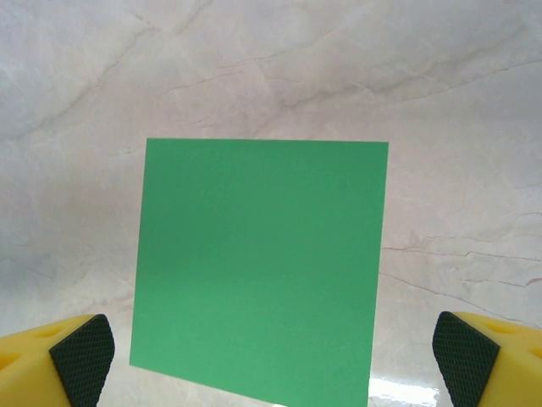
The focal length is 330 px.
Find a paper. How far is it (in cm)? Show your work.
Location: (258, 263)
Edge pixels: (137, 259), (377, 277)
Size in pixels = √((377 - 137)² + (277 - 259)²) = 241 px
Actual size ≈ 18.9 cm
Distance = focal length · actual size / size in pixels = 330 · 18.9 / 241 = 25.9 cm
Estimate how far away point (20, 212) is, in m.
0.32
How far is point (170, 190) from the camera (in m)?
0.27
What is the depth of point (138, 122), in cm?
28.0
